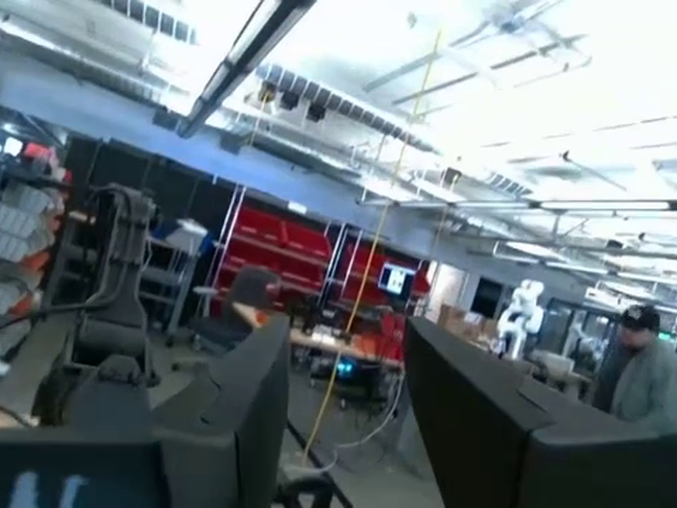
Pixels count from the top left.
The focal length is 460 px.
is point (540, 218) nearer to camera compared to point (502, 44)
No.
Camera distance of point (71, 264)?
Around 3.90 meters.
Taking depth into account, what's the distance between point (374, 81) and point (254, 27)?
About 1.39 meters apart.
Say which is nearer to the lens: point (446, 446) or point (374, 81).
Closer: point (446, 446)
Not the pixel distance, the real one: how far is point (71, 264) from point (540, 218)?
I'd say 5.00 meters.
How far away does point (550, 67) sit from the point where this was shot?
It's roughly 3.38 meters from the lens.
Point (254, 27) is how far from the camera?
I'd say 3.07 meters.
